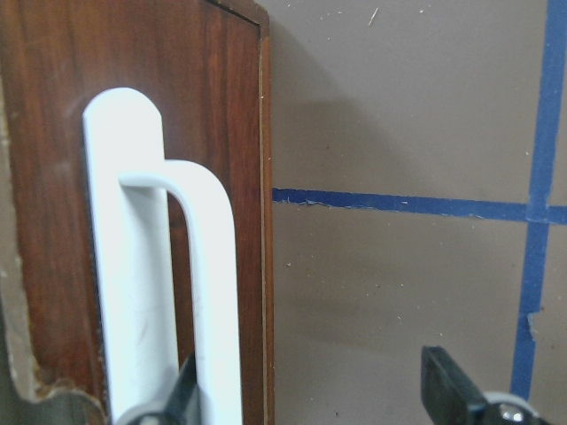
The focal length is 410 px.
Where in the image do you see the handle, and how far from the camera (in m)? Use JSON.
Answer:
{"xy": [216, 292], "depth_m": 0.116}

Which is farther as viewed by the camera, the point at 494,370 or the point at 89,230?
the point at 494,370

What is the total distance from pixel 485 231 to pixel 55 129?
0.211 metres

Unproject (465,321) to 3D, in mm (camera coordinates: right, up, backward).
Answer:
(105, -63, -239)

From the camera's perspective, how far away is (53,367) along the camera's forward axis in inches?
4.55

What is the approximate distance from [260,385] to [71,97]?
0.742ft

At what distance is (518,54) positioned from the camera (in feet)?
0.685

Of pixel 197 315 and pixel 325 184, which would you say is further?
pixel 325 184

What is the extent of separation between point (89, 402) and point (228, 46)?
0.183m

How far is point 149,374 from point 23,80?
0.327ft

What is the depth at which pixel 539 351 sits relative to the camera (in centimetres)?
22.3

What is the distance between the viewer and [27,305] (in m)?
0.119

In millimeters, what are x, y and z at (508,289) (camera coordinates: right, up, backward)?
(123, -41, -226)

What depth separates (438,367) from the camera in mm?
134

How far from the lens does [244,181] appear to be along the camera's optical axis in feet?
0.831

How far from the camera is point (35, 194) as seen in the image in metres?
0.130

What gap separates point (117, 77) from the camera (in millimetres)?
162
